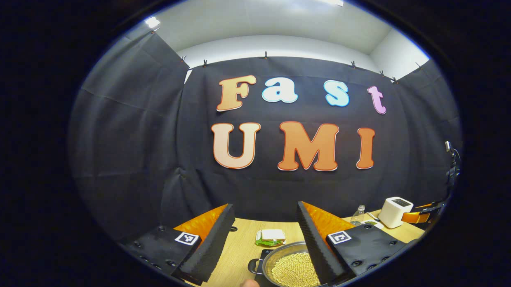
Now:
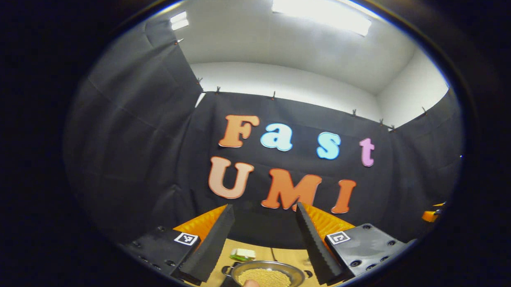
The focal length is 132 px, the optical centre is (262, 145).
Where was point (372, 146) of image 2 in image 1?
[380, 94]
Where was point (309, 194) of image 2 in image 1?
[329, 147]
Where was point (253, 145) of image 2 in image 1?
[255, 103]
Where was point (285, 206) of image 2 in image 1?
[305, 166]
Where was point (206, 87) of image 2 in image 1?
[191, 63]
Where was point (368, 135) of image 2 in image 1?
[373, 84]
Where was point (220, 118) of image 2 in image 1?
[212, 87]
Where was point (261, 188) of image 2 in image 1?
[274, 148]
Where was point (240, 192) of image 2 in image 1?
[250, 157]
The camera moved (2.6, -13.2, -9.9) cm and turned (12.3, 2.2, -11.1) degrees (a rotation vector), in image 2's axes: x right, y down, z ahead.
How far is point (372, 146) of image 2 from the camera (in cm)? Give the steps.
Match in image 1: (380, 94)
Lens distortion: too large to triangulate
Estimated depth ≈ 86.9 cm
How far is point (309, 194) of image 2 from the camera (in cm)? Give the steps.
Match in image 1: (329, 147)
Lens distortion: too large to triangulate
Estimated depth ≈ 77.1 cm
